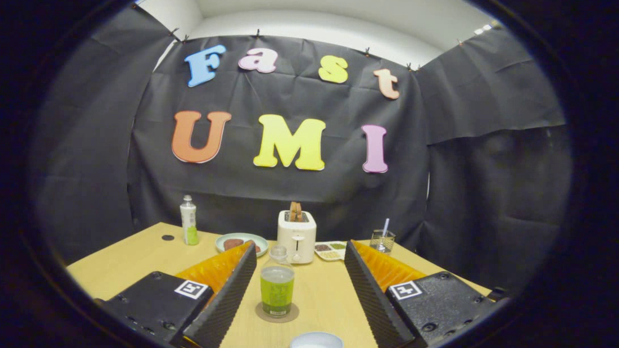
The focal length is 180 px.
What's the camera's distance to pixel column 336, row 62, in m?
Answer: 0.912
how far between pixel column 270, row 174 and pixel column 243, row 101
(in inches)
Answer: 17.5
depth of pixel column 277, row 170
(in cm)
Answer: 82.8
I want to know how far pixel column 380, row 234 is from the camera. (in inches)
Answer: 25.7
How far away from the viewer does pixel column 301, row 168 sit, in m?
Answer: 0.850
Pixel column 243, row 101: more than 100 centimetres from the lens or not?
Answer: nope
